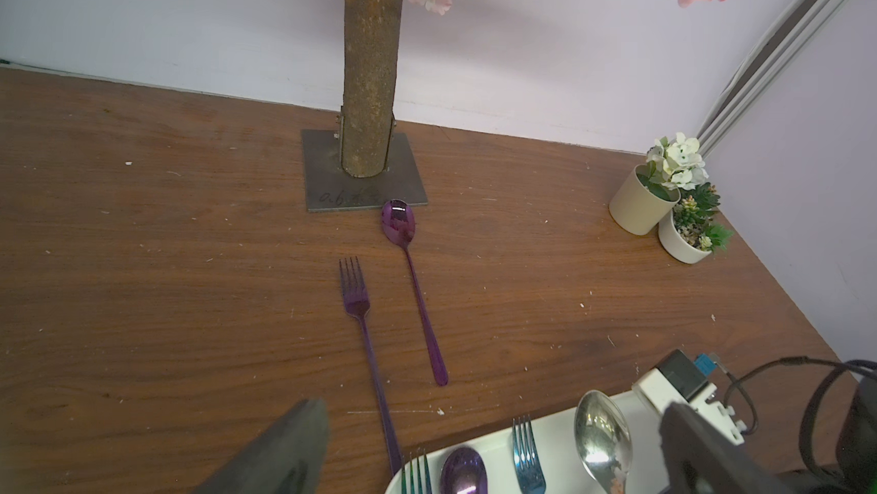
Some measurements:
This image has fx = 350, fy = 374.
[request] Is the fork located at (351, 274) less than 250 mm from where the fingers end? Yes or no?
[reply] no
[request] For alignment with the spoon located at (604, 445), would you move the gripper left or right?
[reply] The spoon located at (604, 445)? right.
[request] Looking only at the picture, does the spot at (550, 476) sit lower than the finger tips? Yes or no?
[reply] Yes.
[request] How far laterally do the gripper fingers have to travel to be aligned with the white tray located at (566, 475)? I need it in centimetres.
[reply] That's 7.2 cm to the right.
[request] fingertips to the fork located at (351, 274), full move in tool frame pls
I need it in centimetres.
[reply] In the end effector's own frame, reaching the fork located at (351, 274) takes a move of 15.5 cm to the left, 14.4 cm down and 25.4 cm forward.
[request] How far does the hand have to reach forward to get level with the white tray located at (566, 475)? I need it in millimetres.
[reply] 125 mm.
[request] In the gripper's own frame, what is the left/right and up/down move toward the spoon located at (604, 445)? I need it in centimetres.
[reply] It's 9.5 cm to the right and 20.6 cm down in the gripper's frame.
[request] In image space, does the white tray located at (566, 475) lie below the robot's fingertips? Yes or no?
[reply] Yes.
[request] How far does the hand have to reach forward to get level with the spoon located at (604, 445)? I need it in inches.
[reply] 4.5 in along the approach axis.
